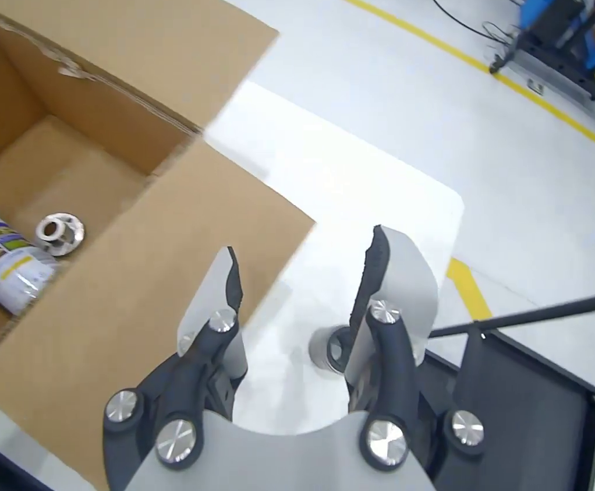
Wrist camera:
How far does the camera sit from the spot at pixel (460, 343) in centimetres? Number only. 107.4
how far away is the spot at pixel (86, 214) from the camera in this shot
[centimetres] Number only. 34.2
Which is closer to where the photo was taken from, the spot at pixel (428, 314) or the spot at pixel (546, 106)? spot at pixel (428, 314)
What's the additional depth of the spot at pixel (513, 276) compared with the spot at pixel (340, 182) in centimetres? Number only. 80.7
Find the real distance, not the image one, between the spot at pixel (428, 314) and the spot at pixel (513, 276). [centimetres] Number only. 151.0
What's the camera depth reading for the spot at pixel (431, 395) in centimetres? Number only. 7.2
